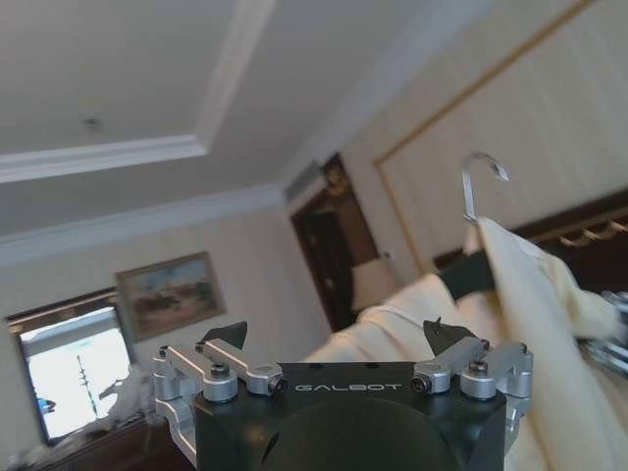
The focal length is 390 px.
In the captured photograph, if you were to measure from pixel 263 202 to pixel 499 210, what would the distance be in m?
2.385

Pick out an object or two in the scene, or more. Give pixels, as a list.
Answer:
- hook [467, 189]

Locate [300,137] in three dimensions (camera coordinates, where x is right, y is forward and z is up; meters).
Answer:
(-0.116, 3.147, 0.837)

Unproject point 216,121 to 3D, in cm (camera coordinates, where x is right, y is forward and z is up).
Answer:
(-61.6, 241.6, 74.9)

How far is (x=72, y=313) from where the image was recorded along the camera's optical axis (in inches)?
112.91

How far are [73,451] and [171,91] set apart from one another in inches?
87.16

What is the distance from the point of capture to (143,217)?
3.337 meters

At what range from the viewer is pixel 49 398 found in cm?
266.0

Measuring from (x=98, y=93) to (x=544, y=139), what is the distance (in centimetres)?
217.0

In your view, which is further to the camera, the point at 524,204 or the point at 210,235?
the point at 210,235

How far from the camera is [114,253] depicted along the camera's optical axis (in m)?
3.152

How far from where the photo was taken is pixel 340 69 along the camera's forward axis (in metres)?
2.372

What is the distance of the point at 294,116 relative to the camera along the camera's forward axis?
274.7cm

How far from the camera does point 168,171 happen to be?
279.6cm

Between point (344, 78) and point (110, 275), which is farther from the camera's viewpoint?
point (110, 275)

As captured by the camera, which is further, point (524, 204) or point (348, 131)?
point (348, 131)

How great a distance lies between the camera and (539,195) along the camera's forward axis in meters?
1.875

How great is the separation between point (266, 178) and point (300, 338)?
5.121ft
